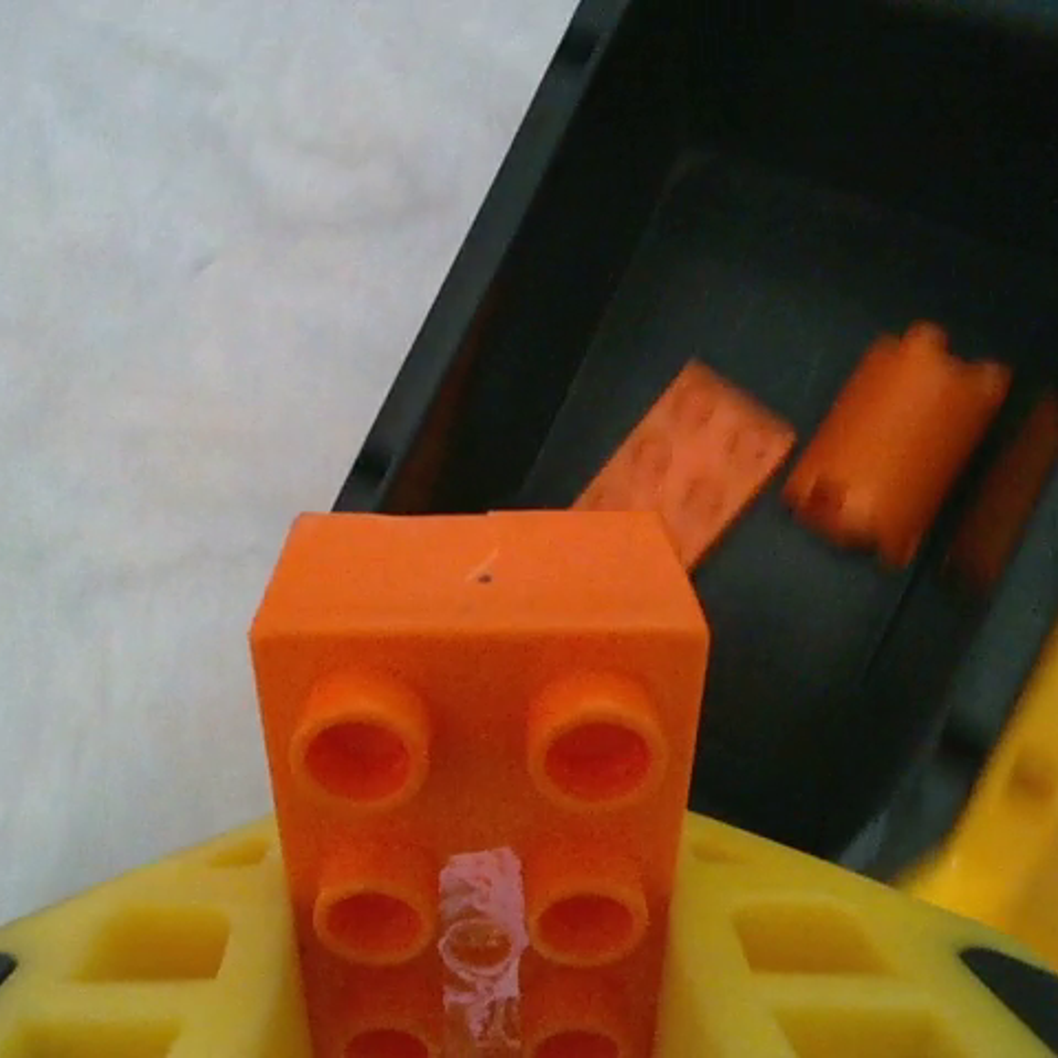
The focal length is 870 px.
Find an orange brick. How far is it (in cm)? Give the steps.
Pixel: (479, 682)
Opposite edges: (274, 784), (686, 784)
Size in pixels = 686 - 274 = 412 px
Physical size ~ 3.0 cm
Distance = focal length * physical size / size in pixels = 870 * 3.0 / 412 = 6.3 cm
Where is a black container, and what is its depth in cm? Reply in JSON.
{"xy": [748, 188], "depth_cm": 22.8}
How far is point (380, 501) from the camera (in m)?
0.168
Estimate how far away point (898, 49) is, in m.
0.163
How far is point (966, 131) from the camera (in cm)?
17.5
